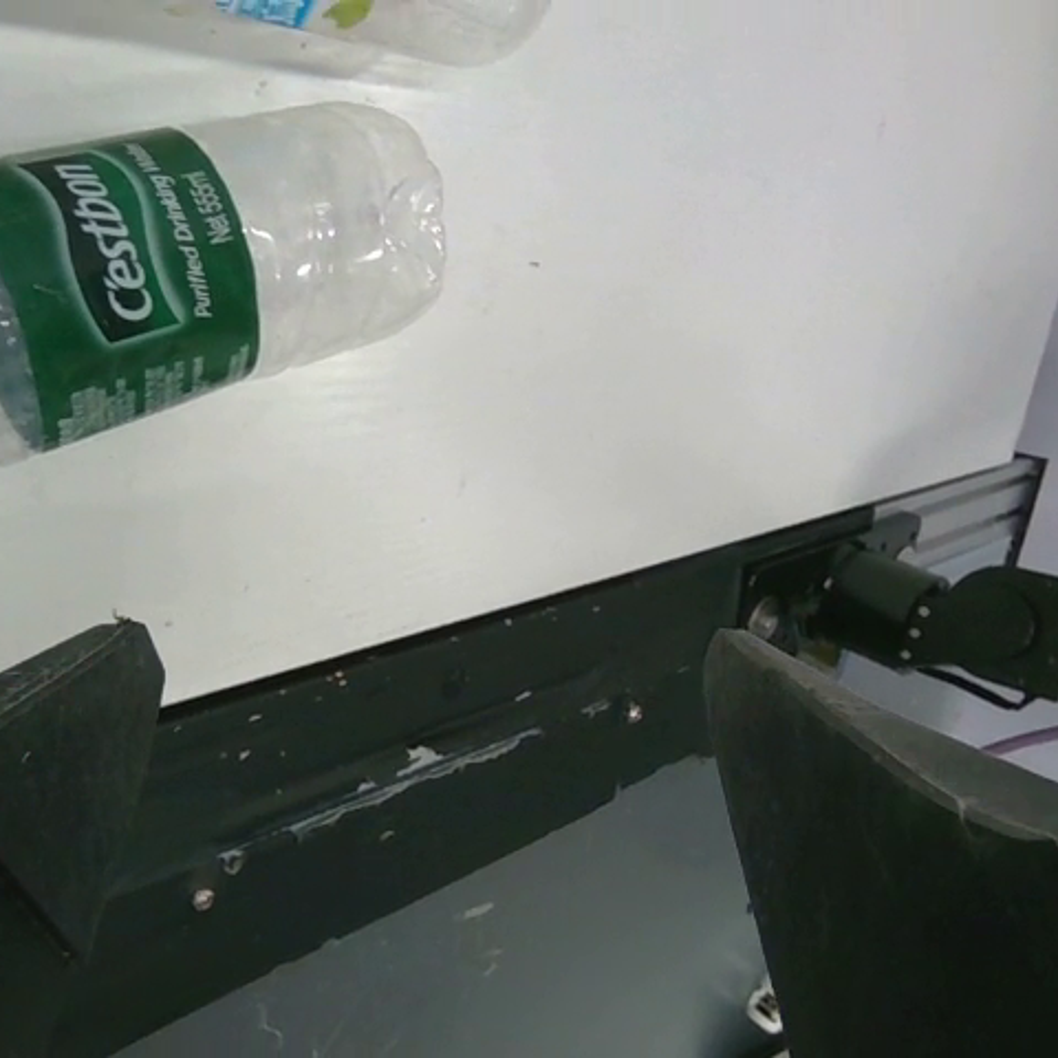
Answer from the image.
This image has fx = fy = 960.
What's the minimum gripper opening that fits around the green label at (104, 219), in inches? Round it. Digits only.
2
